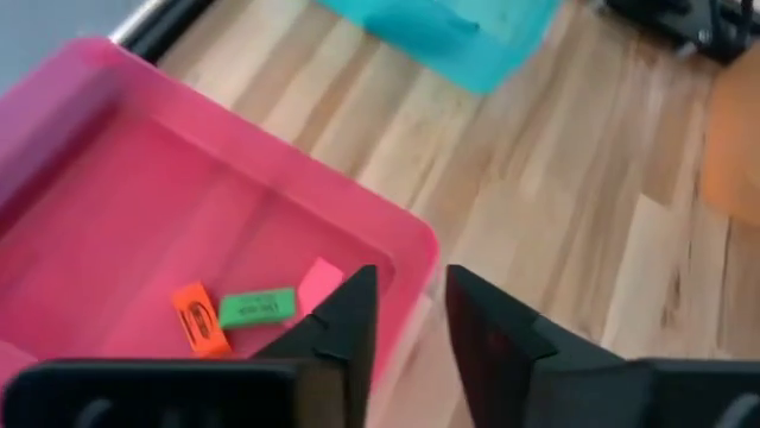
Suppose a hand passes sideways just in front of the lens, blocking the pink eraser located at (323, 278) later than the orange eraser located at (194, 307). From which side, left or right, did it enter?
Left.

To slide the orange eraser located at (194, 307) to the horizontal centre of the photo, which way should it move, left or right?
Right.

